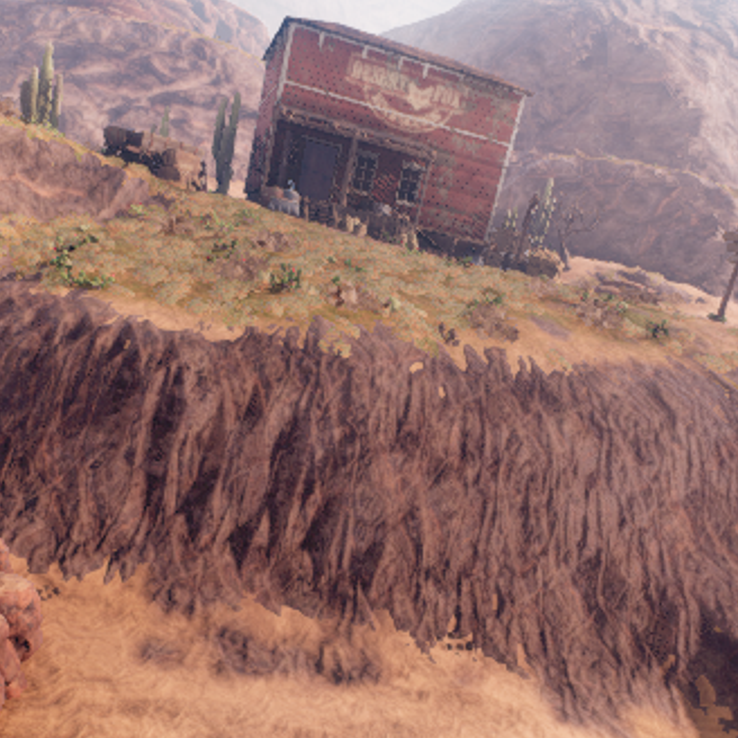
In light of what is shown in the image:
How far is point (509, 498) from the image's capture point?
49.1ft

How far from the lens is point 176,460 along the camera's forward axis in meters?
14.0

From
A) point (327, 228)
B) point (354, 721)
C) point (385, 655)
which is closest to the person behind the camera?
point (354, 721)

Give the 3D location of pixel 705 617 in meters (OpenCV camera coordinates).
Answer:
(6.78, 5.07, 14.40)

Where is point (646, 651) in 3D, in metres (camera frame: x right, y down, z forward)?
(5.47, 5.61, 13.93)

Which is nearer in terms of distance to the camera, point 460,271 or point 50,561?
point 50,561

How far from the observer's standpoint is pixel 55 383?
47.1ft

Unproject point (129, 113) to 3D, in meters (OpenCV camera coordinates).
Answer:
(-17.88, -18.62, 55.04)

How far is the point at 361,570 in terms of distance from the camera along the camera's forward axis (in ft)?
45.7

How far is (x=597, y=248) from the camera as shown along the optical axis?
1785 inches

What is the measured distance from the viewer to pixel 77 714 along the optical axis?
937cm

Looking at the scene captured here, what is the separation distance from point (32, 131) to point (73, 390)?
10.9 metres

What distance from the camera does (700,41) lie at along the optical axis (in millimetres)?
62986

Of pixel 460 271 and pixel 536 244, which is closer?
pixel 460 271

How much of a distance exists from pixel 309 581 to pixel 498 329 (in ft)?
26.7

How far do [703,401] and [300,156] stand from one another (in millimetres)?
18568

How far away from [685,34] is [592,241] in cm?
2942

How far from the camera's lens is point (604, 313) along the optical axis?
68.1 feet

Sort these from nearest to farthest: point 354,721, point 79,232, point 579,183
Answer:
1. point 354,721
2. point 79,232
3. point 579,183

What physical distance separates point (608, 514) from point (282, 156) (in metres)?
19.3

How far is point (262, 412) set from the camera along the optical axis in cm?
1454

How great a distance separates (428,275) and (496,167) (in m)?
12.5

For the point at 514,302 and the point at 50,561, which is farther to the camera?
the point at 514,302
